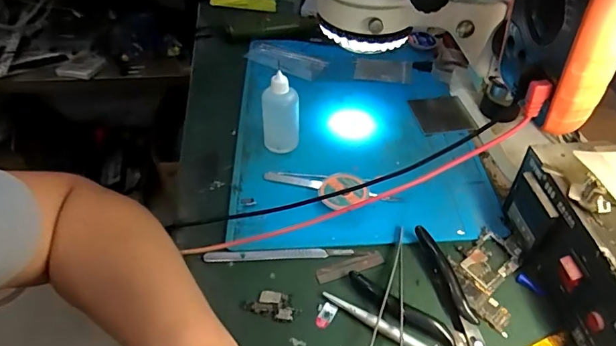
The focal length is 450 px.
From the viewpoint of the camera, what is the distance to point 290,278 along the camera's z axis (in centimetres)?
36.4

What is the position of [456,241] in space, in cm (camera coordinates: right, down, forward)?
(13.1, 6.1, 38.6)

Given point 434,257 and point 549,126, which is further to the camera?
point 434,257

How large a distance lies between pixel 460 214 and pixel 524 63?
0.531ft

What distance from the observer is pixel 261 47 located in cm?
61.9

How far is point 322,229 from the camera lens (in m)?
0.395

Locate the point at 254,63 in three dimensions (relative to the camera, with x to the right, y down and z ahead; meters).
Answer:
(-0.065, -0.138, 0.588)

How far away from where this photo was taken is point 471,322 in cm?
32.6

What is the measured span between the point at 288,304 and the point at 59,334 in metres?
1.160

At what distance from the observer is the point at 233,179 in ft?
1.449

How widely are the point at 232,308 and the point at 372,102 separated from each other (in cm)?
28.9

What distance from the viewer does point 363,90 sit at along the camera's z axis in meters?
0.553

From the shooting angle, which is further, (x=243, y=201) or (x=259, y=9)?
(x=259, y=9)

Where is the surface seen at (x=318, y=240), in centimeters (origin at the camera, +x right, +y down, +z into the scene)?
(1.1, 5.7, 38.8)

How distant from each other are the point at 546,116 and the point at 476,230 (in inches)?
5.83

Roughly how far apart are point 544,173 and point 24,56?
1.038m

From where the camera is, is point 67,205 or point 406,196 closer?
point 67,205

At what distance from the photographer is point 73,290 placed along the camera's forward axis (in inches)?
12.61

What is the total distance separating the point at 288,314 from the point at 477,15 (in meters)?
0.293

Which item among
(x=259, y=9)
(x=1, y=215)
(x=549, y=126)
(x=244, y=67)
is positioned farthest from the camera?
(x=259, y=9)

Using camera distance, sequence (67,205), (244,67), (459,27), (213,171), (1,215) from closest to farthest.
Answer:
(1,215), (67,205), (459,27), (213,171), (244,67)

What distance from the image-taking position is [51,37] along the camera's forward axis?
3.354 ft

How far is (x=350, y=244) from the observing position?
1.269ft
